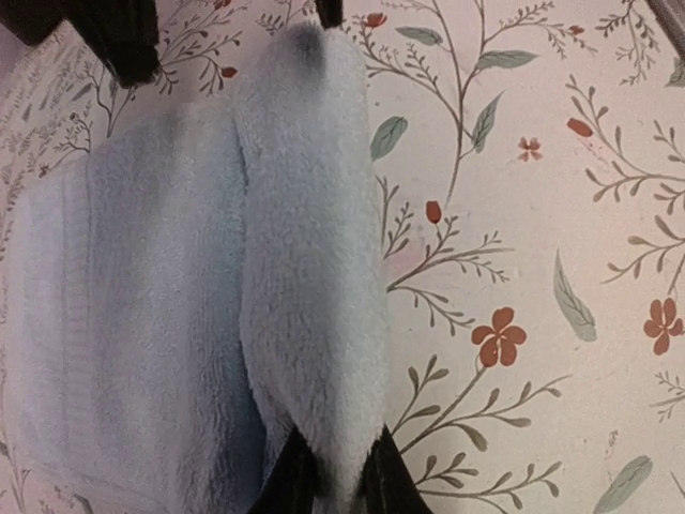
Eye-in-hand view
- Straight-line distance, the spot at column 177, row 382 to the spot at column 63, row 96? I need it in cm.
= 27.9
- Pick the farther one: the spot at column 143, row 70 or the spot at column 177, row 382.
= spot at column 177, row 382
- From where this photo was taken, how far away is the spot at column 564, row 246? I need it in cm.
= 10.7
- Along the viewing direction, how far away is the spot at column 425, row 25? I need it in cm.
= 14.7
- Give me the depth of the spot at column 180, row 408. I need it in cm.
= 11.1
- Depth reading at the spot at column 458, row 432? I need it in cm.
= 10.1
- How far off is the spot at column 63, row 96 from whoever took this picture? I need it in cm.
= 23.2
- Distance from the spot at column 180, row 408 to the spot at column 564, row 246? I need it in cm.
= 14.3
